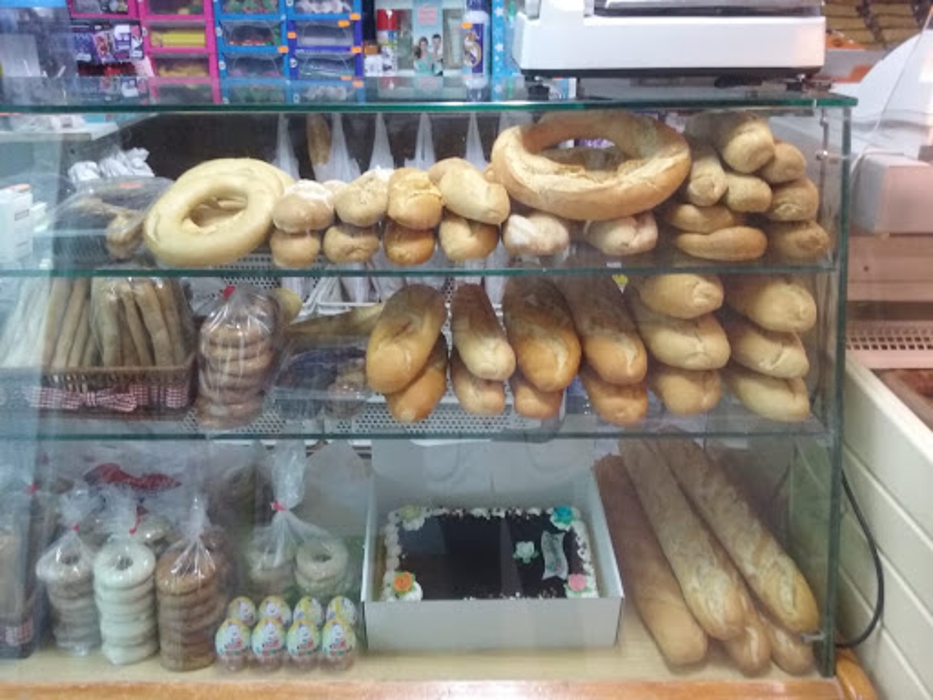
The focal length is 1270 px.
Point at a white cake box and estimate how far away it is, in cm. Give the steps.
Pixel: (487, 491)
Edge pixels: (372, 496), (622, 606)
Apparent size = √((622 − 372)² + (606 − 496)²) = 273 px
True size ≈ 38.2 cm
Depth = focal length × true size / apparent size = 1270 × 38.2 / 273 = 177.7 cm
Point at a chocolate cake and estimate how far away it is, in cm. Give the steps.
Pixel: (487, 555)
Edge pixels: (385, 551), (591, 555)
Apparent size = √((591 − 385)² + (555 − 551)²) = 206 px
True size ≈ 29.2 cm
Depth = focal length × true size / apparent size = 1270 × 29.2 / 206 = 180.0 cm
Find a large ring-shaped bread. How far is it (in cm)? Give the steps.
Pixel: (578, 183)
Edge pixels: (492, 166), (689, 164)
Apparent size = √((689 − 492)² + (166 − 164)²) = 197 px
True size ≈ 23.7 cm
Depth = focal length × true size / apparent size = 1270 × 23.7 / 197 = 152.8 cm
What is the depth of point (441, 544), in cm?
182.9
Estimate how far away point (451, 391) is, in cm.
167.0
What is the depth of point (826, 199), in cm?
161.2
